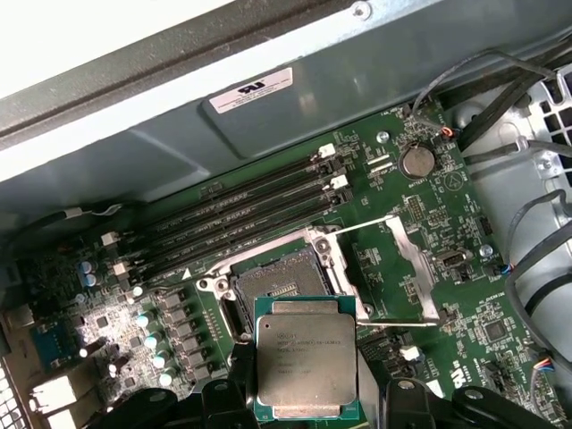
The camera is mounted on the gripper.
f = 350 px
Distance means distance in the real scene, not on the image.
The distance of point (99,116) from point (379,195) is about 18.2 cm.
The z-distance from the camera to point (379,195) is 23.3 cm.
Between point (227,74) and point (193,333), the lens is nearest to point (227,74).
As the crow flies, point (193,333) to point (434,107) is 21.9 cm.
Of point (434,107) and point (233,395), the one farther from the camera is point (434,107).
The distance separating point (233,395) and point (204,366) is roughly 14.1 cm.
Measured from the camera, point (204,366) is 23.2 cm away.
